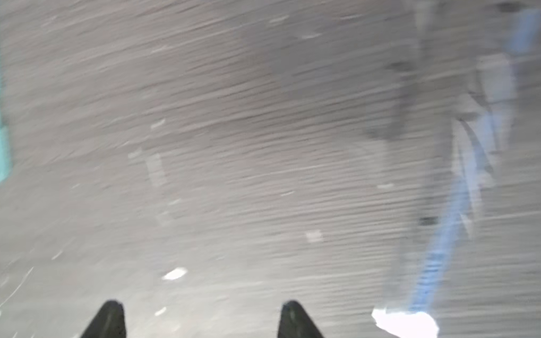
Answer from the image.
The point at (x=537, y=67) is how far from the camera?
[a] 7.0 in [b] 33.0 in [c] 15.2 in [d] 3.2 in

[a]

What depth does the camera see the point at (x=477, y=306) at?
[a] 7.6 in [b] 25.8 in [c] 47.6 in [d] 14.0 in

[a]

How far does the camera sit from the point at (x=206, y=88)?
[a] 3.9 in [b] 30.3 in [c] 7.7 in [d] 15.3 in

[c]

